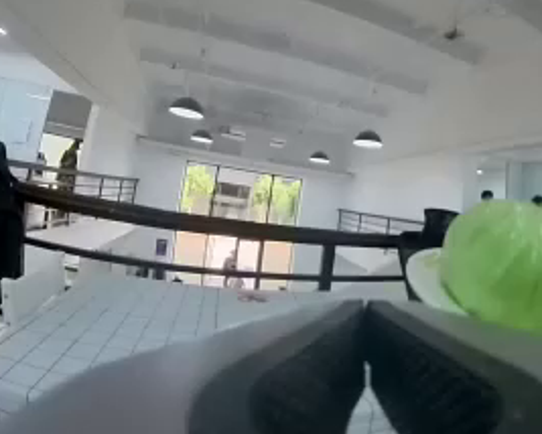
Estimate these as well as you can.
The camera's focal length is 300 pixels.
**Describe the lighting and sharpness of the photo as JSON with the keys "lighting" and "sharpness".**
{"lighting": "bright, with daylight coming through the windows", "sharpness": "soft and somewhat blurry"}

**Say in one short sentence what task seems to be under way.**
The gripper seems to be working at a table with a grid-patterned surface, possibly to handle the round green item on the right.

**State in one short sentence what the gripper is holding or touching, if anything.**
The gripper does not appear to be holding anything.

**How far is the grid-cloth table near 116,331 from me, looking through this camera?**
That's 77 centimeters.

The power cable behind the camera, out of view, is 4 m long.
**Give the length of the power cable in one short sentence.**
The power cable is 4 m long.

